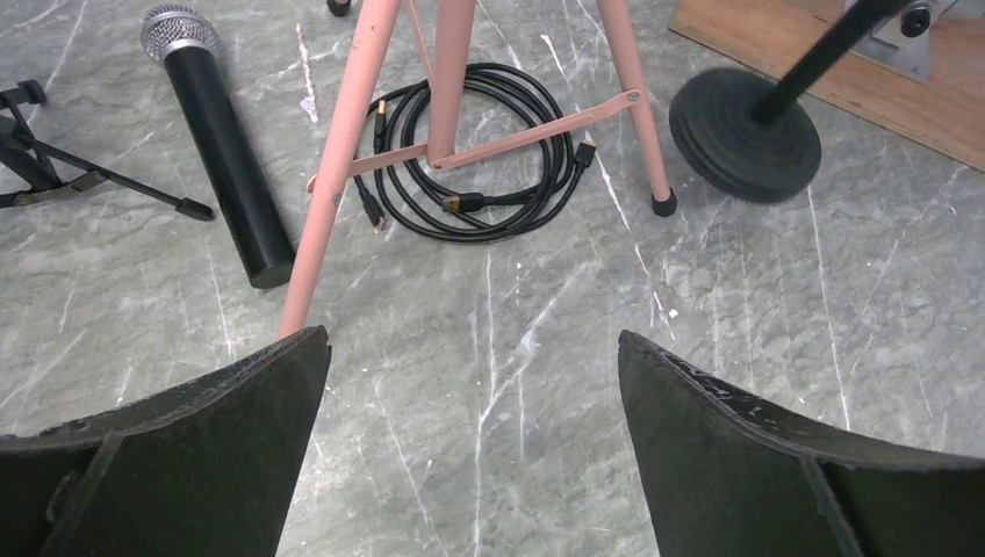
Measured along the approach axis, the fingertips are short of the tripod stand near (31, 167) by 6.6 inches.
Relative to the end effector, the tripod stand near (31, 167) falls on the left.
